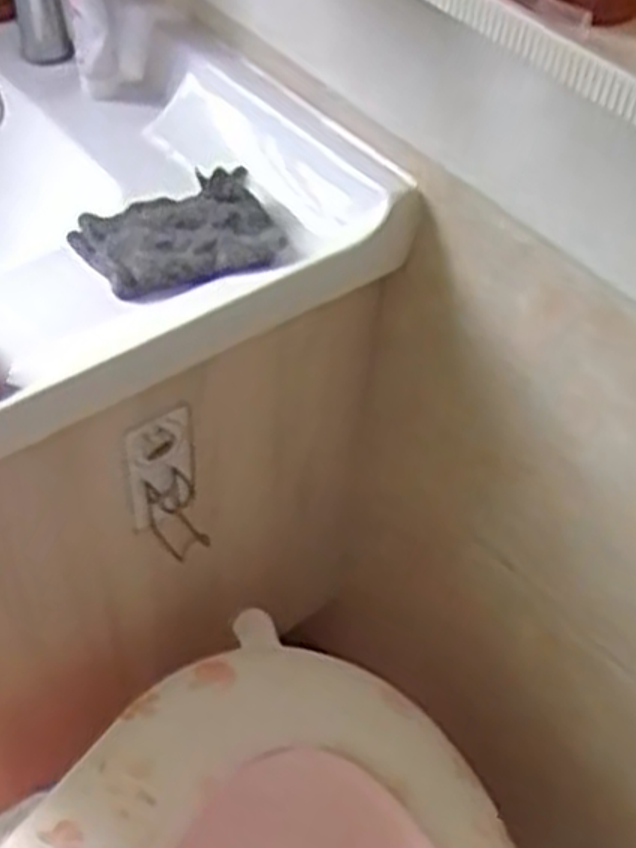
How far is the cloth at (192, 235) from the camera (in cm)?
85.1
